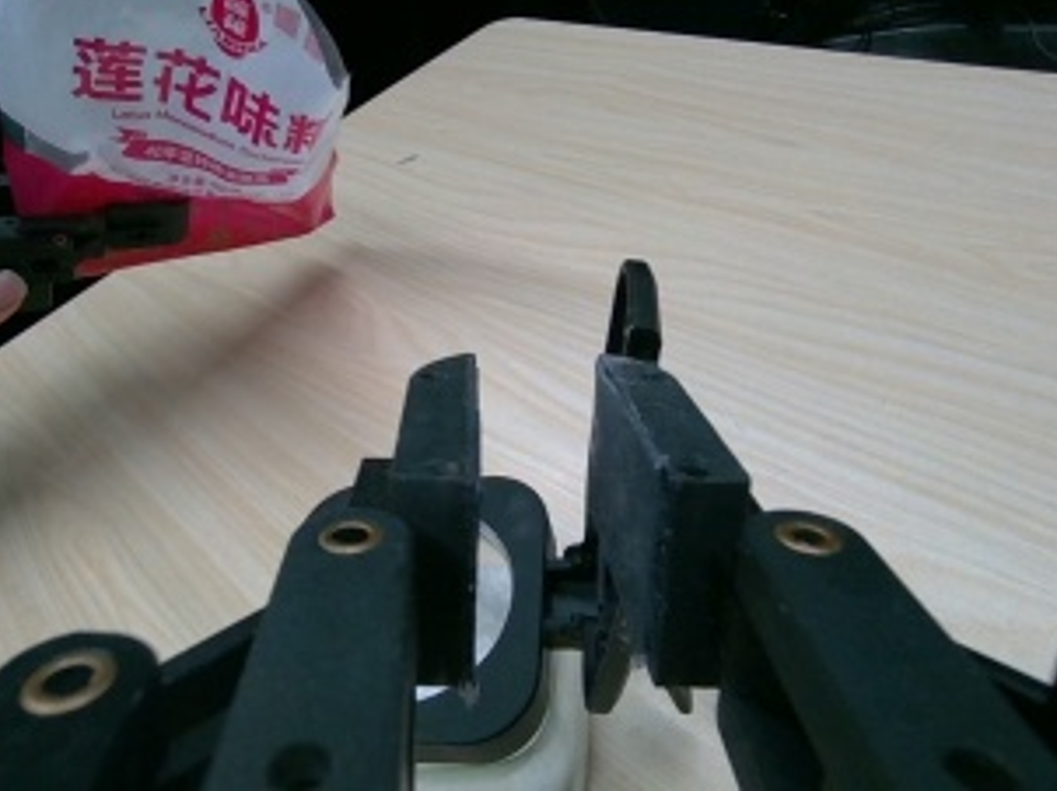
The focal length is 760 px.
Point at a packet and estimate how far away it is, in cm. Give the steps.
Position in the image: (169, 82)
Edges: (1, 113), (341, 113)
Size in the image = 341 - 1 = 340 px
Physical size ≈ 13.4 cm
Distance = focal length × physical size / size in the image = 760 × 13.4 / 340 = 30.0 cm
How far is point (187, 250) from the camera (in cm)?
38.4
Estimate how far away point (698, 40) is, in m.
0.558
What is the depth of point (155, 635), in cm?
30.5
